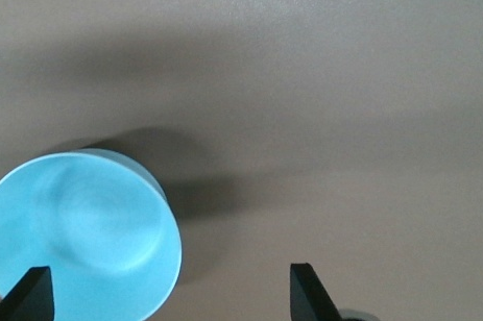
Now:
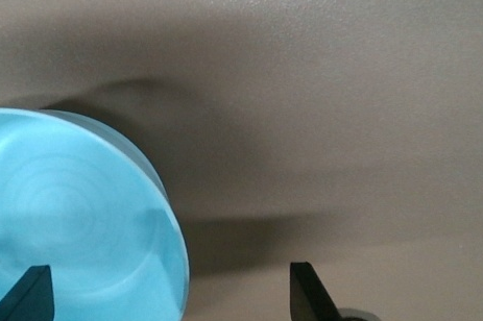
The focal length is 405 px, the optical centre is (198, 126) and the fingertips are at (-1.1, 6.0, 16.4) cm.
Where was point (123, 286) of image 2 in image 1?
[139, 263]
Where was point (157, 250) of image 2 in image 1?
[161, 241]
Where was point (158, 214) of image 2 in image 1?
[162, 216]
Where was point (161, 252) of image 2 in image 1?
[163, 242]
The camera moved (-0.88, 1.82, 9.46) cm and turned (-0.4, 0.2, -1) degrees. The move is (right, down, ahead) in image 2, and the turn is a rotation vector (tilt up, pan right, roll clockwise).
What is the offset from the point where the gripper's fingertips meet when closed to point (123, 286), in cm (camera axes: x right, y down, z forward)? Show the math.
Same point in image 1: (139, 263)
Lens distortion: small
Corrected for the turn = (139, 263) rotated by (0.4, -0.2, 1) degrees = (135, 259)
Disparity in y = 259 - 286 = -27 px
Pixels from centre = 259 - 126 = 133 px
Depth = (focal length × move down - pixels from centre × move ahead) / disparity = (405 × 1.82 - 133 × 9.46) / (-27) = (737.1 - 1258.18) / (-27) = -521.08 / (-27) = 19.3 cm
Right of the camera = (x - centre x) × depth / focal length = (123 - 198) × 19.3 / 405 = -3.6 cm
Down from the camera = (y - centre y) × depth / focal length = (286 - 126) × 19.3 / 405 = 7.6 cm
Offset = (right, down, depth) - fingertips = (-3.6, 7.6, 19.3) - (-1.1, 6.0, 16.4) = (-2.5, 1.6, 2.9) cm
Would closing now pinch that exact spot? no
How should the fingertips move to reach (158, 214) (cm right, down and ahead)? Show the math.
Same point in image 1: (162, 216)
Lens distortion: small
Corrected for the turn = (162, 216) rotated by (0.4, -0.2, 1) degrees = (159, 212)
Disparity in y = 212 - 214 = -2 px, too small to triangulate
Depth ≈ 18.3 cm
Right of the camera = (x - centre x) × depth / focal length = (158 - 198) × 18.3 / 405 = -1.8 cm
Down from the camera = (y - centre y) × depth / focal length = (214 - 126) × 18.3 / 405 = 4.0 cm
Offset = (right, down, depth) - fingertips = (-1.8, 4.0, 18.3) - (-1.1, 6.0, 16.4) = (-0.7, -2.0, 1.9) cm
Would closing now pinch that exact spot? no
